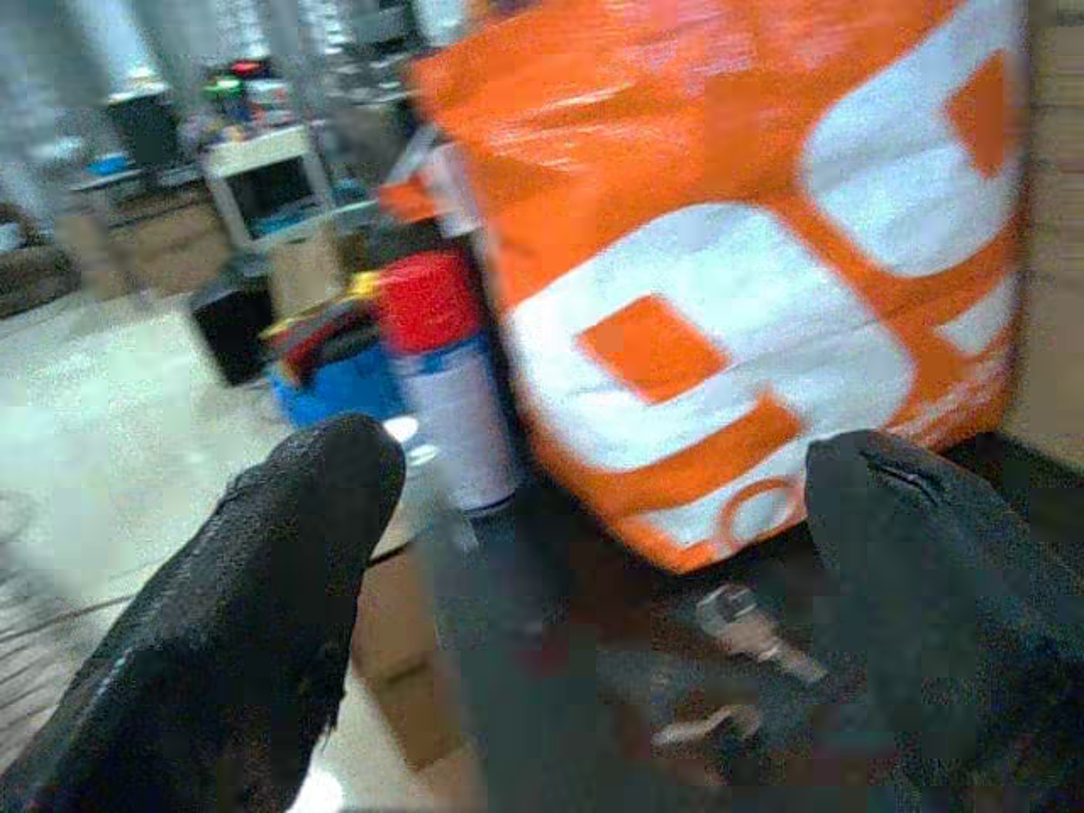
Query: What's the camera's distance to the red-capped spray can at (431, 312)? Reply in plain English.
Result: The red-capped spray can at (431, 312) appears at a camera distance of 17.4 in.
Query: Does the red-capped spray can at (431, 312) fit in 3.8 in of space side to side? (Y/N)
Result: Y
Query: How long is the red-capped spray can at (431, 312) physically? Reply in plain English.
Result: The longest visible dimension of the red-capped spray can at (431, 312) is 7.7 in.
